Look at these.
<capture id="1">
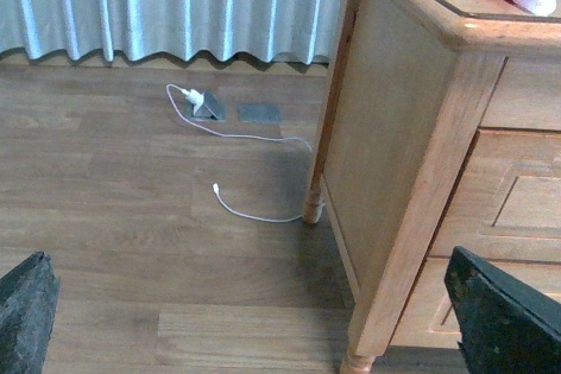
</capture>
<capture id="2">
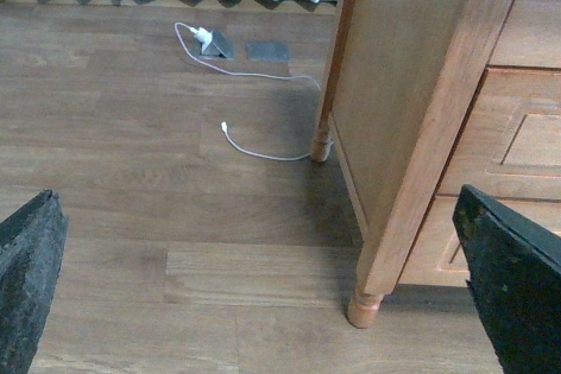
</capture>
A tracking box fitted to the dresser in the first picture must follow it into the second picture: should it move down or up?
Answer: up
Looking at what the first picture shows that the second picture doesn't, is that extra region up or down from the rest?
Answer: up
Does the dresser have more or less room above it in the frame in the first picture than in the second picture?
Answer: more
